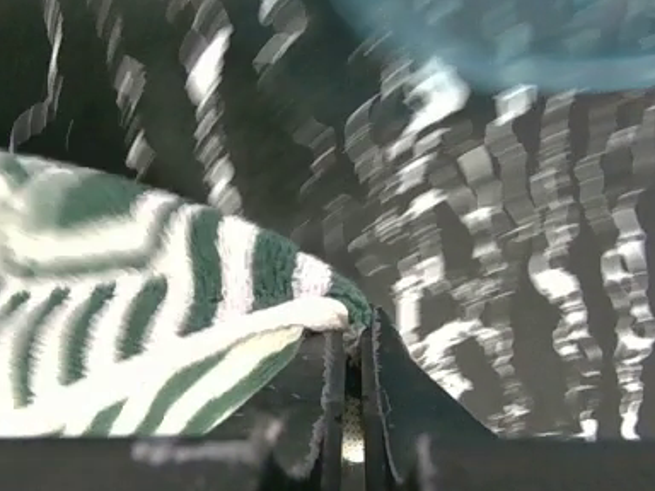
In three-dimensional space, how far apart are point column 449, row 295 and point column 418, row 333? Give it in centimetres. Just the number. 2.8
Going by depth from the camera, is point column 539, row 290 the nearer one relative to point column 335, row 358? no
Depth of point column 333, row 55 from the viewer? Give it in centimetres. Just the number. 34.9
